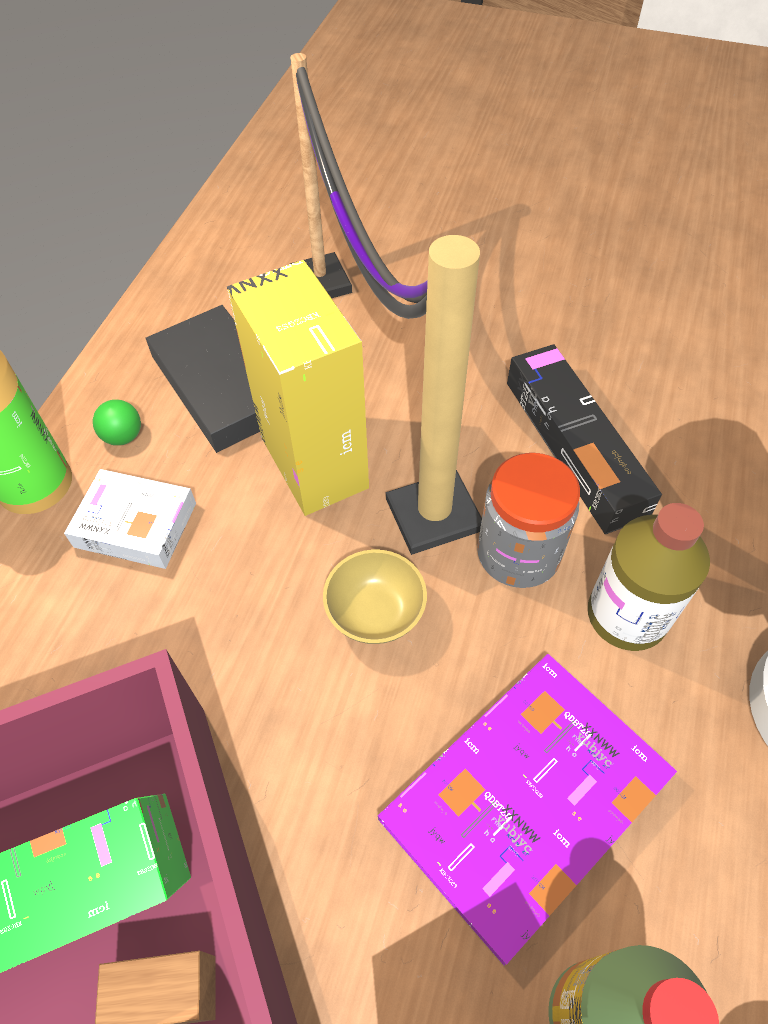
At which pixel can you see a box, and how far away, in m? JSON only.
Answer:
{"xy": [304, 383], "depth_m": 0.567}

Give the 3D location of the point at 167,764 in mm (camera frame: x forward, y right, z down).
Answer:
(582, -160, 187)

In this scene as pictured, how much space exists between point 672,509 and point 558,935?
0.962 ft

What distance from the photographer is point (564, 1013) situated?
17.75 inches

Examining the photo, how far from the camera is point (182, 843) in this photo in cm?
55.3

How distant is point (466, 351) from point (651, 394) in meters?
0.332

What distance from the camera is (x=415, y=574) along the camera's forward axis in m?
0.639

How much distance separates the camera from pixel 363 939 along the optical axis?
0.522 meters

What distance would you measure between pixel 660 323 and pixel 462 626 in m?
0.412

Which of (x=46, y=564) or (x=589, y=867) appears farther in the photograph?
(x=46, y=564)

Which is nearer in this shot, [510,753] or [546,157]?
[510,753]

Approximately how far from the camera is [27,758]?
531 millimetres

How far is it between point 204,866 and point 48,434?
0.378m

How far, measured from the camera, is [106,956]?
51.6cm

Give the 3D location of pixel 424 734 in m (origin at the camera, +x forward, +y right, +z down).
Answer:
(0.595, 0.031, 0.168)

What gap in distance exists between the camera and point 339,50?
1131 mm

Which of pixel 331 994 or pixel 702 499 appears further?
pixel 702 499

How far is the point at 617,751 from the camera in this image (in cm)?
57.3

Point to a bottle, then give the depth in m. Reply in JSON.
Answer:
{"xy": [649, 577], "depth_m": 0.546}
